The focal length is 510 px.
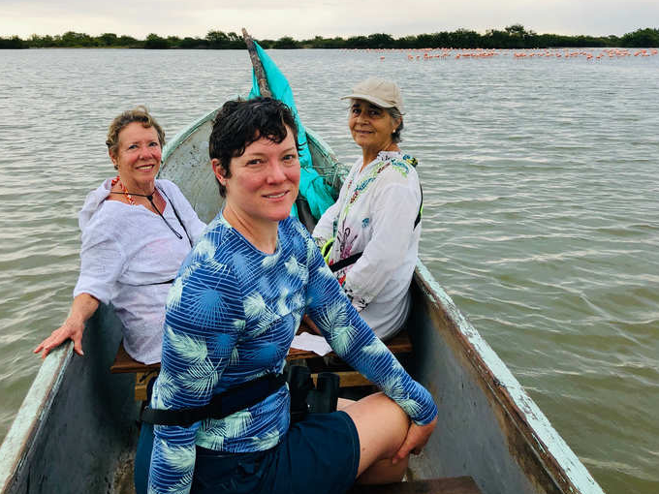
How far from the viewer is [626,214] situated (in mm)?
7135

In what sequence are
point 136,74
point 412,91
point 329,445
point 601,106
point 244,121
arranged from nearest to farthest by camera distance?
point 244,121, point 329,445, point 601,106, point 412,91, point 136,74

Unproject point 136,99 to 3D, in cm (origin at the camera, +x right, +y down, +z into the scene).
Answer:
(-683, -522, 1786)

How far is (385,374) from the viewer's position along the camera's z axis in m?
1.66

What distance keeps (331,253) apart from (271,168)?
1.60 metres

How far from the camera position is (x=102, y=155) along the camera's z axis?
10.2 metres

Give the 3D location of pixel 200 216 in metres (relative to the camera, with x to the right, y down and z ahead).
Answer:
(-1.40, -0.33, 5.46)

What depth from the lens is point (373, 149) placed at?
2.72 meters

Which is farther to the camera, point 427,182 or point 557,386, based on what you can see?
point 427,182

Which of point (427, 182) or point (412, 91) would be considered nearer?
point (427, 182)

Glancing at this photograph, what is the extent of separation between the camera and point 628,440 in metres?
3.50

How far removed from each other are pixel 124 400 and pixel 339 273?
142 cm

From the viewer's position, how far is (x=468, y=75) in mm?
29906

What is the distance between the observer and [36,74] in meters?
28.4

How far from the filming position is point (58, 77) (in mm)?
26482

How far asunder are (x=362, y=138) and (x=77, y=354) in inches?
68.6

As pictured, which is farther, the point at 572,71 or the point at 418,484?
the point at 572,71

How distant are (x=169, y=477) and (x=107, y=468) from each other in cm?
155

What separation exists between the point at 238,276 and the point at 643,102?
19.7 m

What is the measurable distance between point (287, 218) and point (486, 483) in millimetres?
1360

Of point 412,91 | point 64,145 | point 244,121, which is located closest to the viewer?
point 244,121

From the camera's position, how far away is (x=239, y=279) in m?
1.25

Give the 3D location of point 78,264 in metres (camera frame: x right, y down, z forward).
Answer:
(-2.89, 0.21, 5.83)
